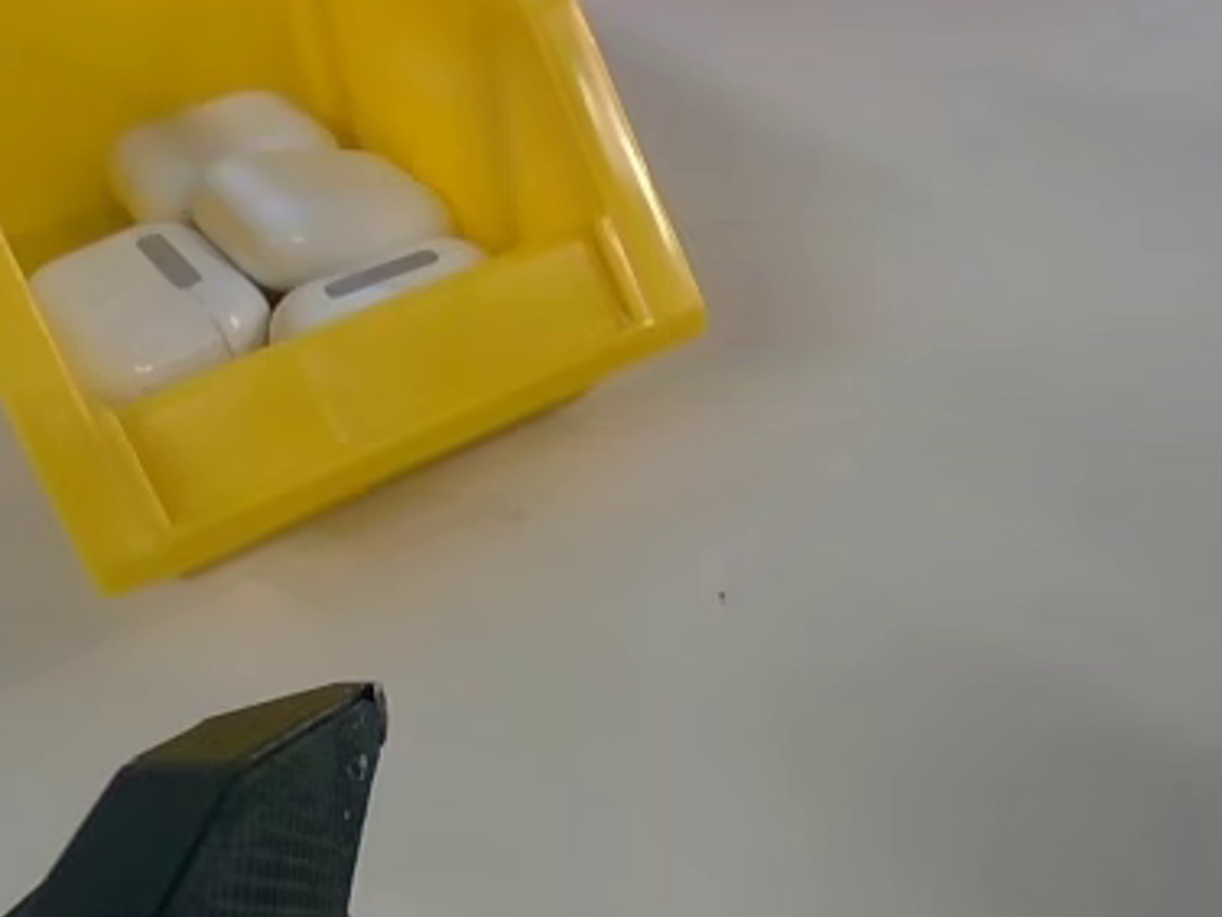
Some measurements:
What's the distance to the small glossy white rounded case located at (294, 219) from the camera position? A rough figure will do.
Answer:
0.28 m
wondering how long the small glossy white rounded case located at (294, 219) is
A rough figure will do.
Answer:
0.05 m
